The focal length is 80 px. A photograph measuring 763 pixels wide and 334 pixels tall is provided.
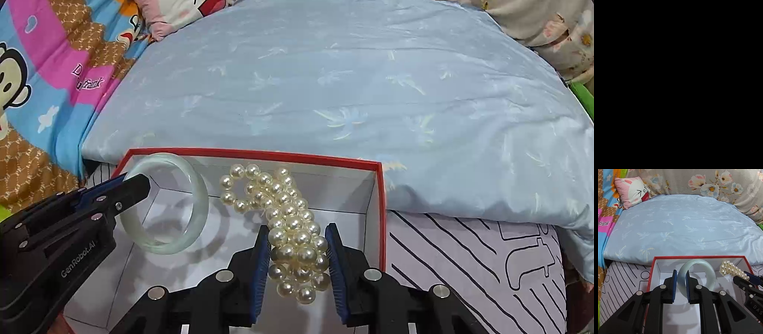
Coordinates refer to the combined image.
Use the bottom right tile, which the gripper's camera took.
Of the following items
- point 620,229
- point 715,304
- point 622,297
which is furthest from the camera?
point 620,229

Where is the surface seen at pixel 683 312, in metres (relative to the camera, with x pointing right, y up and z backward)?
(0.006, -0.129, -0.128)

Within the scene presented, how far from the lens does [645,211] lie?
14.59 inches

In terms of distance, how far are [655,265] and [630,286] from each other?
0.098 m

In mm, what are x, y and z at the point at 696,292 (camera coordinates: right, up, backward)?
(16, -43, -72)

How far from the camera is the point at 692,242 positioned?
0.736ft

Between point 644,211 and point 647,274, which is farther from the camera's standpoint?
point 644,211

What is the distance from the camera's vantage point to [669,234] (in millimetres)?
238

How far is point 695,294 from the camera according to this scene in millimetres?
70

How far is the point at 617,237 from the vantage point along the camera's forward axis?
0.220m

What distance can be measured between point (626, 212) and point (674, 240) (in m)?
0.449

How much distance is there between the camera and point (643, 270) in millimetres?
188

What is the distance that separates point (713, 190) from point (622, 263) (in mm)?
983

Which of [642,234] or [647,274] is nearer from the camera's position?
[647,274]

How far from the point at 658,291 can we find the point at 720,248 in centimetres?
20.7

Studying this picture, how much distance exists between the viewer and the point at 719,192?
0.610m

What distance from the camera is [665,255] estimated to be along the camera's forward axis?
0.188m
